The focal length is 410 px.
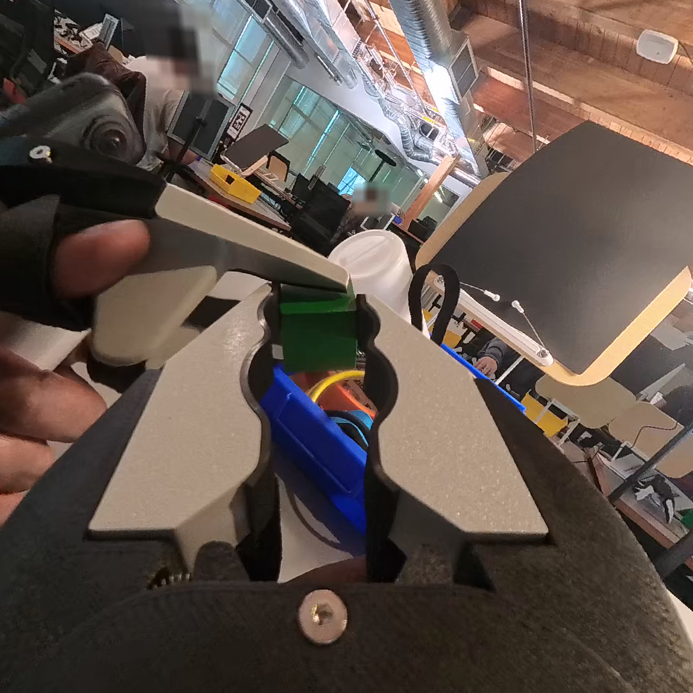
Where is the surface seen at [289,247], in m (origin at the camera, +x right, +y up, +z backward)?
(-0.019, 0.032, -0.128)

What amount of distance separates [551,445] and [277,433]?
25.5 centimetres

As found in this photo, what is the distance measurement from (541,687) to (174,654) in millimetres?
41

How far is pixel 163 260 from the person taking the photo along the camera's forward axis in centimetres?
12.3

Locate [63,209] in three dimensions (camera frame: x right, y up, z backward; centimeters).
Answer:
(-8.5, 4.1, -11.7)

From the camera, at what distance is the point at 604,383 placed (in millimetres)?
1797

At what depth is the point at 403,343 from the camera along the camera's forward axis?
0.349ft

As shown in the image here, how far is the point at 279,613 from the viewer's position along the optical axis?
51mm

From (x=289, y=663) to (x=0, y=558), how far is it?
4.4 centimetres

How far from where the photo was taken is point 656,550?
1611mm

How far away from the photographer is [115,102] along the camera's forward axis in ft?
0.62

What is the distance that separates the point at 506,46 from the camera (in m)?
4.33

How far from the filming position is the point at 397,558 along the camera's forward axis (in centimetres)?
19.2

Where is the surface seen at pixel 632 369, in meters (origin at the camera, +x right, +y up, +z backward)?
(1.159, -0.087, -1.778)

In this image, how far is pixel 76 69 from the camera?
2.01m
